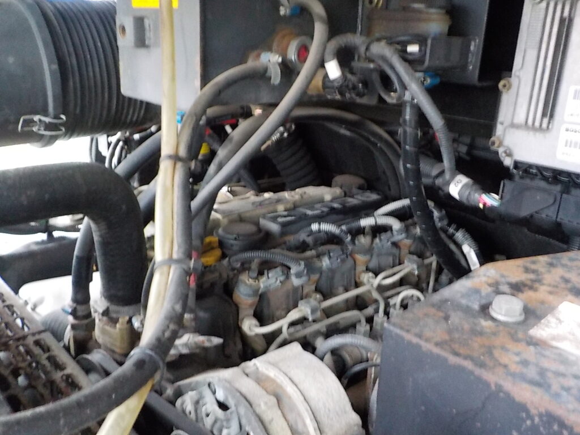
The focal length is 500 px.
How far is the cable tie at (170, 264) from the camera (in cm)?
57.5
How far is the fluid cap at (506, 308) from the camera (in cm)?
49.0
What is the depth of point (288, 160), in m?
0.944
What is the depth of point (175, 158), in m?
0.607
